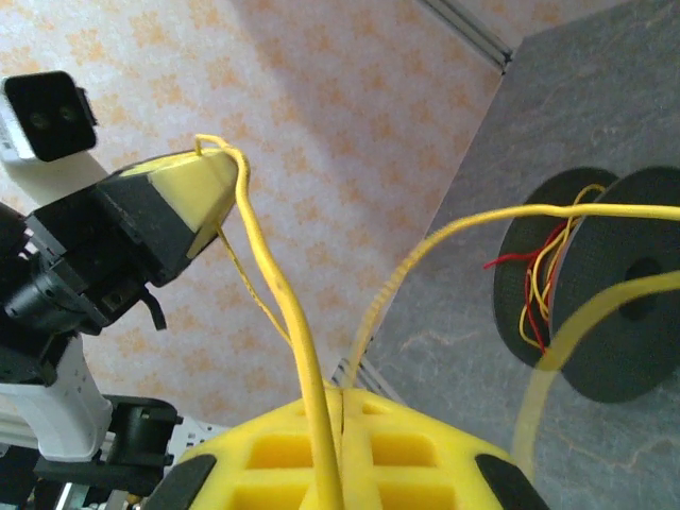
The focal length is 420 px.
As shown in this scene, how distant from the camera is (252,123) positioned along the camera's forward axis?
2.421 feet

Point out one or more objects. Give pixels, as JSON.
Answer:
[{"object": "cable", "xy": [271, 276]}]

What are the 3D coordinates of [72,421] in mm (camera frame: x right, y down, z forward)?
(-256, 160, 388)

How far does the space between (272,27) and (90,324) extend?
616 mm

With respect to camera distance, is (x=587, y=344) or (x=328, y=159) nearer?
(x=587, y=344)

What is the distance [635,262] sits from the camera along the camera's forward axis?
33.7 cm

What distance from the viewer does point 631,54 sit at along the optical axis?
56.8cm

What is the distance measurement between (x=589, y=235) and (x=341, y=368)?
0.67m

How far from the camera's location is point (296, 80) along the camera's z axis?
750 millimetres

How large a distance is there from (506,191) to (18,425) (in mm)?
742

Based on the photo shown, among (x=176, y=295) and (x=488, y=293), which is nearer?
(x=488, y=293)

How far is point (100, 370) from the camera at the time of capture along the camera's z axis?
0.73 meters

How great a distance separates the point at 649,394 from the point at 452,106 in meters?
0.65

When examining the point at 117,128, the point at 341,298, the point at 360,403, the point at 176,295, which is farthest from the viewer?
the point at 341,298

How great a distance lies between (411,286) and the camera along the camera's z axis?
2.590 ft

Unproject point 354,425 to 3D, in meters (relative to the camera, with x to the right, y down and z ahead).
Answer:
(0.002, 0.031, 0.073)

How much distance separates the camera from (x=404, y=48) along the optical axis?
2.651 feet

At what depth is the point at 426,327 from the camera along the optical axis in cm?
70.6
